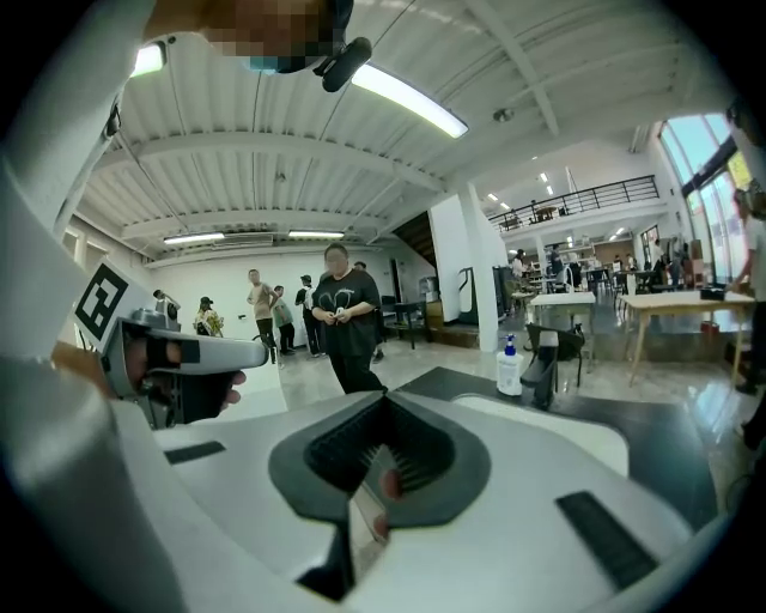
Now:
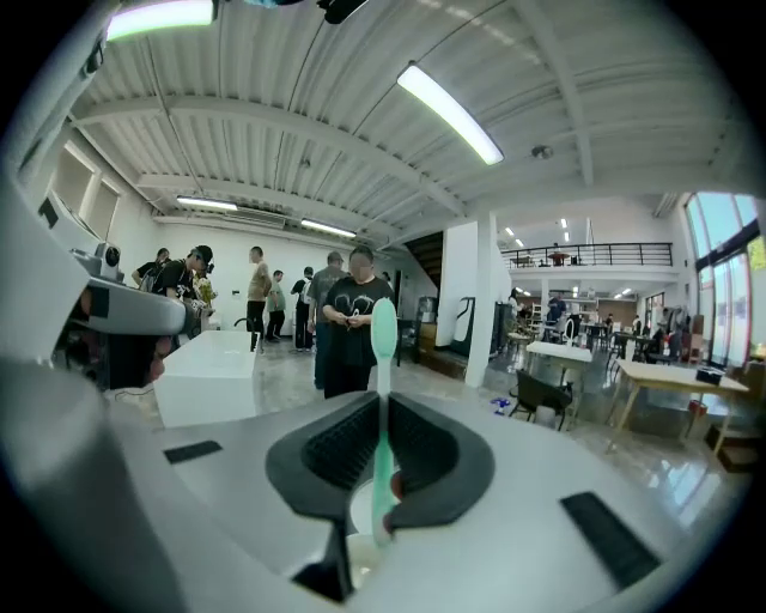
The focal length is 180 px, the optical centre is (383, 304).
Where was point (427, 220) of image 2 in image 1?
[410, 204]
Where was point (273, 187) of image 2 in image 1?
[254, 207]
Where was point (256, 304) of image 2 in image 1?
[265, 322]
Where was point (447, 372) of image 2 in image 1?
[461, 344]
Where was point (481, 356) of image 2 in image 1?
[490, 321]
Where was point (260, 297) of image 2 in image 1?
[266, 315]
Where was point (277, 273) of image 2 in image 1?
[277, 289]
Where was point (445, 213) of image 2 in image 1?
[425, 193]
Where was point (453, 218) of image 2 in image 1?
[433, 196]
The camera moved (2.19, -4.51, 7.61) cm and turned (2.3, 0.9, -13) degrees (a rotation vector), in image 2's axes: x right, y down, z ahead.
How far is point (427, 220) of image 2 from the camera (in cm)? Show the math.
Match in image 1: (410, 204)
Lens distortion: too large to triangulate
Depth ≈ 310.6 cm
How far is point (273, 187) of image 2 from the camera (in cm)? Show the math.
Match in image 1: (254, 207)
Lens distortion: too large to triangulate
Depth ≈ 235.6 cm
